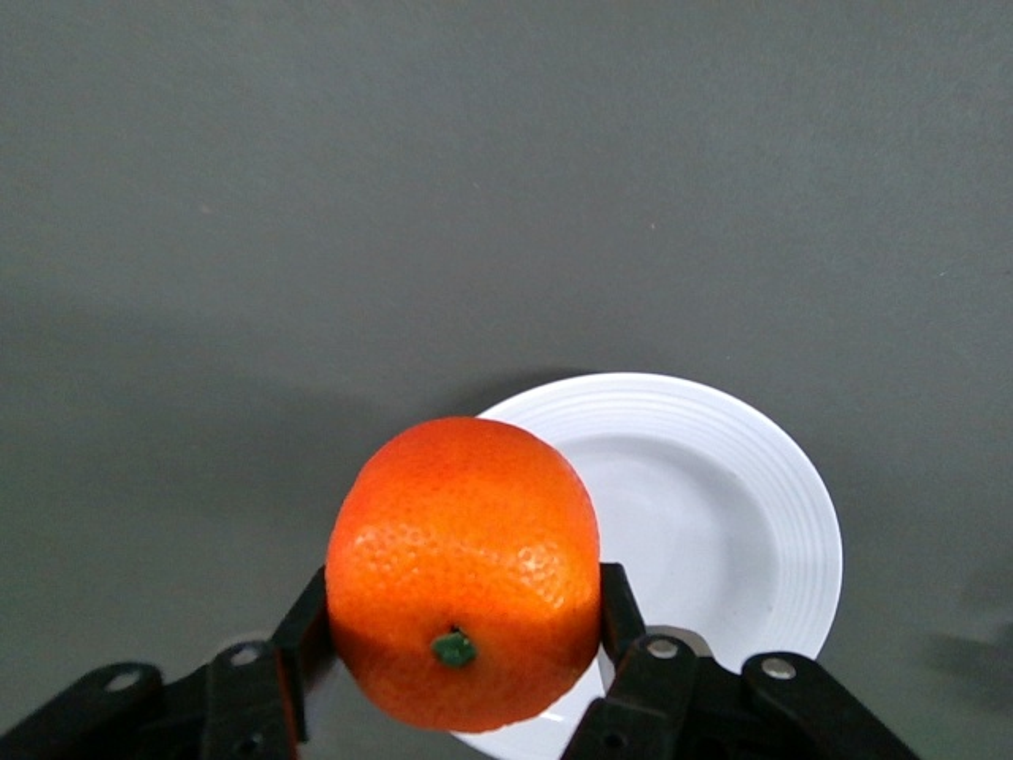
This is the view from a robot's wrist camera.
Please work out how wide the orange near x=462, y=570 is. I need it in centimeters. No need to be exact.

For the orange near x=462, y=570, the width is 6 centimetres.

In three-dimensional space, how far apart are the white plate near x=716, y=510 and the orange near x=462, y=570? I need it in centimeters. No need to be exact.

Straight-line distance, the white plate near x=716, y=510 to the orange near x=462, y=570: 21 centimetres.

